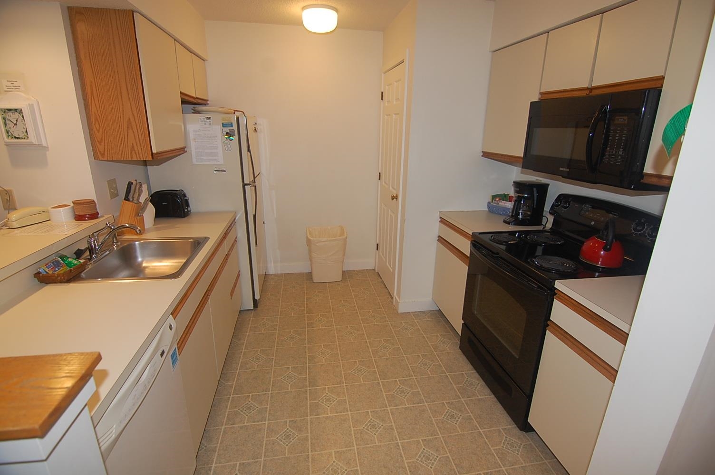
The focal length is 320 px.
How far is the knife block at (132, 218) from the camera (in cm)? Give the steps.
Edge pixels: (130, 201), (130, 235)
Actual span parallel to the image plane ≈ 21.2 cm
Apparent span = 235 − 201 = 34 px
Depth = focal length × actual span ÷ apparent span = 320 × 21.2 ÷ 34 = 199.5 cm
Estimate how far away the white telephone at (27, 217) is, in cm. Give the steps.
Edge pixels: (4, 221), (48, 211)
Actual span parallel to the image plane ≈ 23.6 cm
Apparent span = √((48 − 4)² + (221 − 211)²) = 45 px
Depth = focal length × actual span ÷ apparent span = 320 × 23.6 ÷ 45 = 167.8 cm
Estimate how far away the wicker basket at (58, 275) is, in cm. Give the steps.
Edge pixels: (33, 276), (88, 263)
Actual span parallel to the image plane ≈ 24.7 cm
Apparent span = √((88 − 33)² + (276 − 263)²) = 57 px
Depth = focal length × actual span ÷ apparent span = 320 × 24.7 ÷ 57 = 138.7 cm
